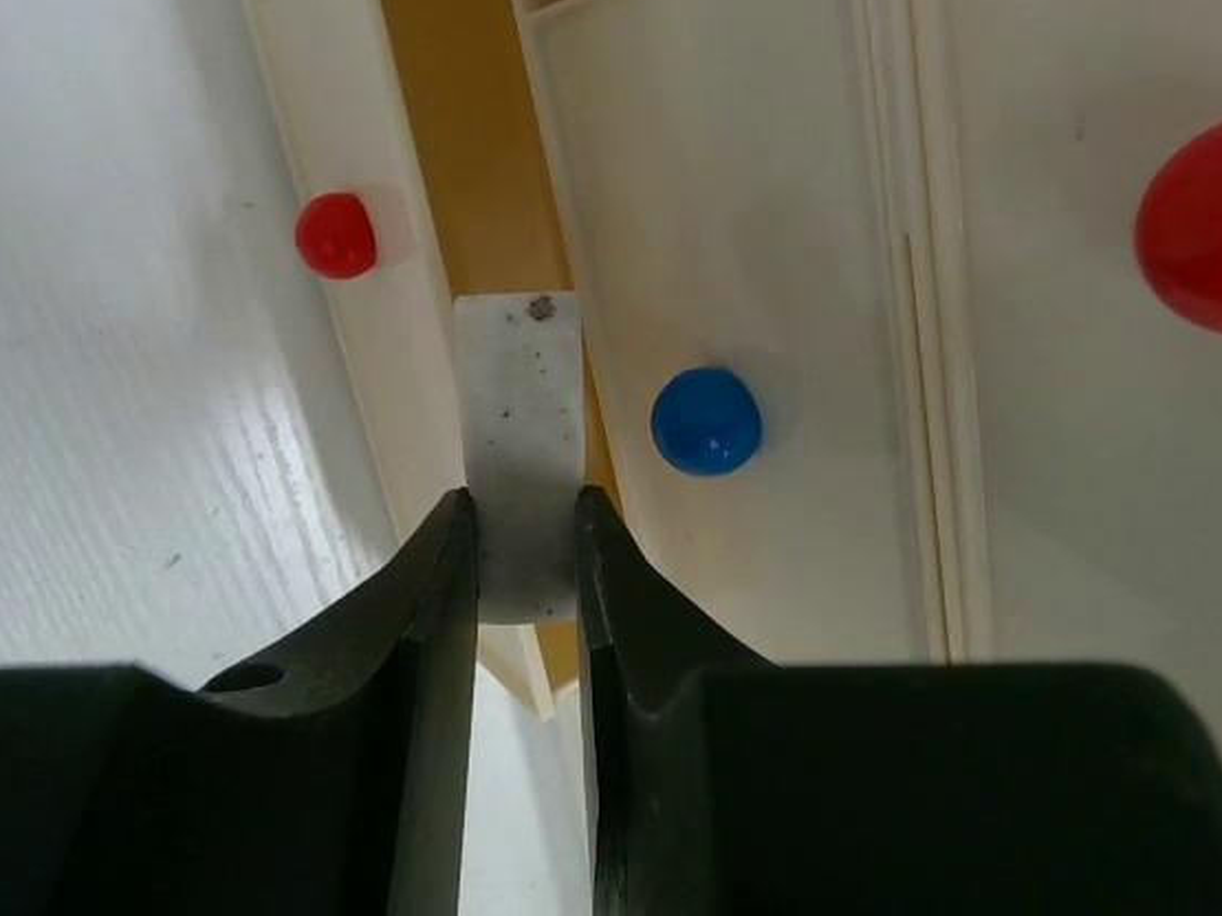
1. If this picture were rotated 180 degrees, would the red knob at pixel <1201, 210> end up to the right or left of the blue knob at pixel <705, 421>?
Left.
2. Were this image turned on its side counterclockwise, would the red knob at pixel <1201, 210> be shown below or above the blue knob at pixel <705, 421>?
Above.
